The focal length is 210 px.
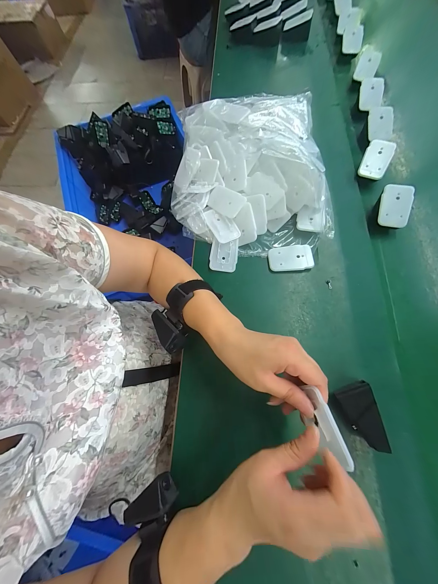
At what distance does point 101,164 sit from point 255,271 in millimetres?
642

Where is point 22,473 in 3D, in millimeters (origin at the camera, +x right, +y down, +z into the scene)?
(-145, 134, 154)

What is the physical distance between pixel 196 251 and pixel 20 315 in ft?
0.866

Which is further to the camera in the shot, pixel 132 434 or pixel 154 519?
pixel 132 434

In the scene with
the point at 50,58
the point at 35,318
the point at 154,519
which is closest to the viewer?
the point at 35,318

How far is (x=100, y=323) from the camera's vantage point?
226mm

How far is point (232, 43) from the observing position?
55.7cm

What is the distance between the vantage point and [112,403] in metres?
0.232

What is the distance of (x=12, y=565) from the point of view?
15.9 centimetres

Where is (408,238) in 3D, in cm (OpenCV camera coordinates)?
(31.3, -8.8, 34.6)

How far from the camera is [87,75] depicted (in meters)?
1.466

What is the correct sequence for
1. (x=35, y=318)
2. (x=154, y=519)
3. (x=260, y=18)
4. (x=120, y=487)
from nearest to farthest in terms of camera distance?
(x=35, y=318) < (x=154, y=519) < (x=120, y=487) < (x=260, y=18)

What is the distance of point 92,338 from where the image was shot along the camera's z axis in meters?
0.219

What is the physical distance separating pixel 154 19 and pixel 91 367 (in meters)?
2.043

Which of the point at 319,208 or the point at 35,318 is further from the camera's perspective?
the point at 319,208

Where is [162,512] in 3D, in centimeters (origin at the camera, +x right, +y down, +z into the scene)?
(-5.7, 22.5, 21.3)

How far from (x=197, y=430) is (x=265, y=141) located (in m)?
0.476

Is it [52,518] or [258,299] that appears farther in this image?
[258,299]

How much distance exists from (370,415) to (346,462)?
0.087 metres

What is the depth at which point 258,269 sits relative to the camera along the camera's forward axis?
348 millimetres

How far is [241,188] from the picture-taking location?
0.362 metres

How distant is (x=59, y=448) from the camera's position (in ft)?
0.645

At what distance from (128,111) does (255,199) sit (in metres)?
0.585
